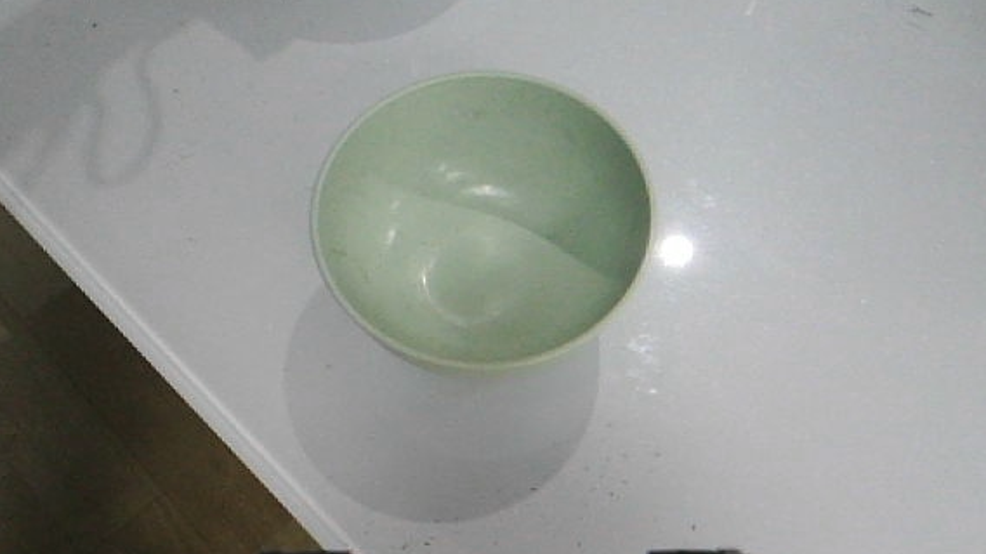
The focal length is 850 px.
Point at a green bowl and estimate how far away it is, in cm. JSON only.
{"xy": [483, 207], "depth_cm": 38.0}
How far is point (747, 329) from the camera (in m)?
0.385
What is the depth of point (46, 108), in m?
0.424
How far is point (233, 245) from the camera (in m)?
0.397
